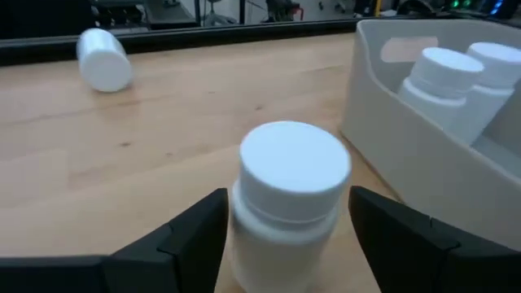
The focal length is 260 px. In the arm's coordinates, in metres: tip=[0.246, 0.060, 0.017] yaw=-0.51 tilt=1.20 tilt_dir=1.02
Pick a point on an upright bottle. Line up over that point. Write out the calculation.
Upright bottle: at (290, 199)
Where the gripper would land: (286, 195)
Gap right in the picture ≈ -0.006 m
Gap up in the picture ≈ -0.023 m
Picture right, in the arm's axes = (cos(yaw), sin(yaw)) = (cos(-0.51), sin(-0.51)) = (0.873, -0.488)
Picture up, in the arm's axes = (-sin(yaw), cos(yaw)) = (0.488, 0.873)
Move = gap right × picture right + gap up × picture up = -0.006 × (0.873, -0.488) + (-0.023) × (0.488, 0.873) = (-0.016, -0.017) m
Target = tip + move = (0.246, 0.060) + (-0.016, -0.017) = (0.230, 0.043) m
Distance to move = √((-0.016)² + (-0.017)²) = 0.023 m
Lined up to begin with (within 0.02 m)? 0.023 ≥ 0.02, so no
